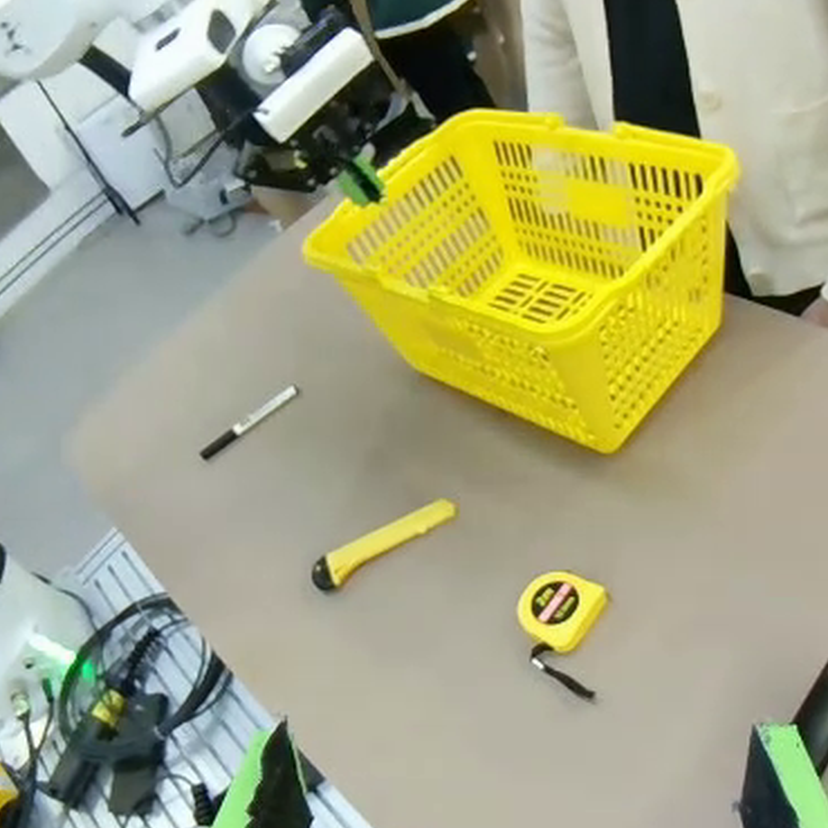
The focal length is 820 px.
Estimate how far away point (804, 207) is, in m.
0.797
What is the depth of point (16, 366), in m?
3.317
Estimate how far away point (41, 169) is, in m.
3.659
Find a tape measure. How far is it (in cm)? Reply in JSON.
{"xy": [562, 604], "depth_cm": 62.3}
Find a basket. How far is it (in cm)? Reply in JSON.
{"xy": [537, 263], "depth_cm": 90.5}
